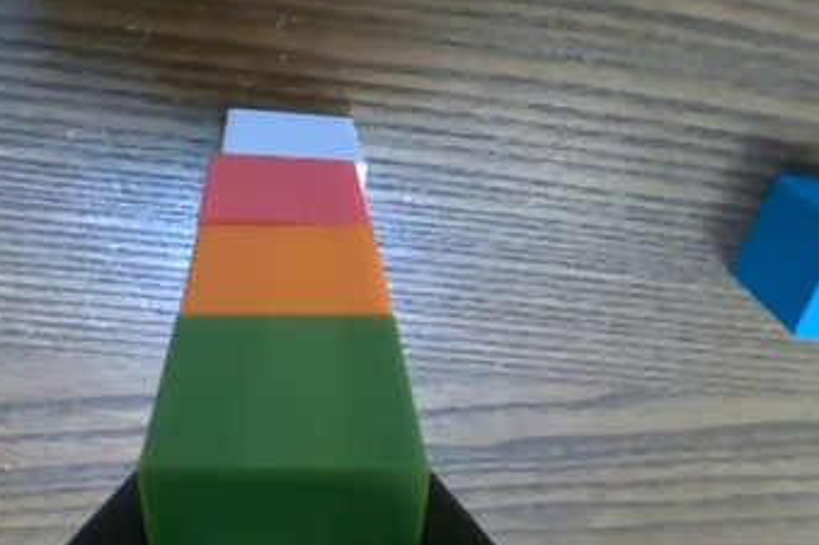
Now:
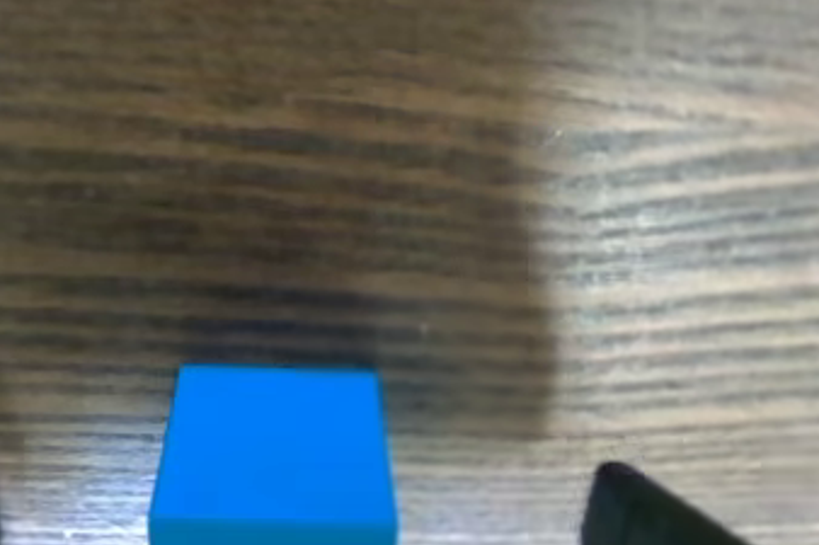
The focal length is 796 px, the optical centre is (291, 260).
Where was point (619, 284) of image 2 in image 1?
out of view
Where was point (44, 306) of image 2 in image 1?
[721, 128]
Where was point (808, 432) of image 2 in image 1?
out of view
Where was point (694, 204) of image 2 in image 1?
out of view
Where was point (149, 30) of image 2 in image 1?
out of view
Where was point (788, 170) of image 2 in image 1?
out of view
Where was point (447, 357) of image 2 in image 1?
out of view
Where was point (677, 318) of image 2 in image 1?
out of view
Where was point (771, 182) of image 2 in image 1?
out of view
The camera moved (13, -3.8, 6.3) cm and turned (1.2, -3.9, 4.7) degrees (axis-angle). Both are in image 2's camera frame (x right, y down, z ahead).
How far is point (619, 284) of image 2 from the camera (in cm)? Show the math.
Match in image 1: out of view, so can't triangulate
Estimated depth ≈ 9.8 cm
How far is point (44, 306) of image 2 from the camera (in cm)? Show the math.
Match in image 1: (721, 128)
Lens distortion: small
Corrected for the turn = (721, 128) rotated by (-1.2, 3.9, -4.7) degrees = (780, 102)
Parallax in x = 780 - 44 = 736 px
Pixels from centre = 780 - 291 = 489 px
Depth = (focal length × move right - pixels from centre × move ahead) / parallax = (796 × 13 - 489 × 6.3) / 736 = (10348 - 3080.7) / 736 = 7267.3 / 736 = 9.9 cm
